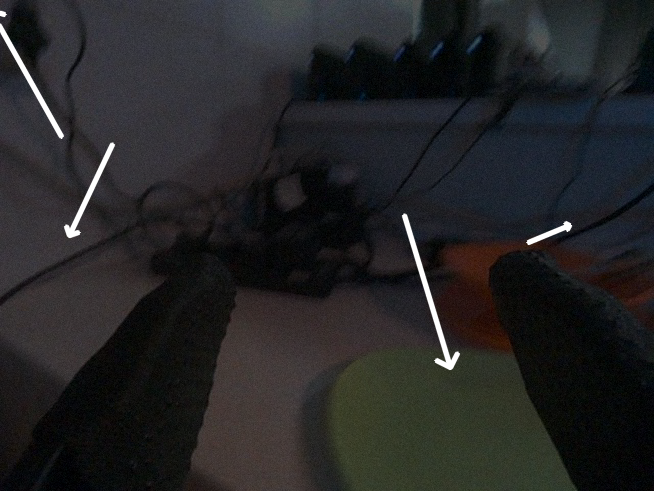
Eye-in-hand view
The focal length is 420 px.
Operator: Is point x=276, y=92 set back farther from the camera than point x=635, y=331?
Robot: yep
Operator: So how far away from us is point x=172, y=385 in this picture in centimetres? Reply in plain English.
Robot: Roughly 6.8cm from the viewpoint.
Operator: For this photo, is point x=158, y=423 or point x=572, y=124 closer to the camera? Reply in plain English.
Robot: Pretty sure it's point x=158, y=423.
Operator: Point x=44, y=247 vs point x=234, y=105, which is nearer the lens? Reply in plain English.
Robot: Point x=44, y=247, it seems.
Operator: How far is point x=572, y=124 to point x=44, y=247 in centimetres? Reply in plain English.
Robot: Around 68.6cm.
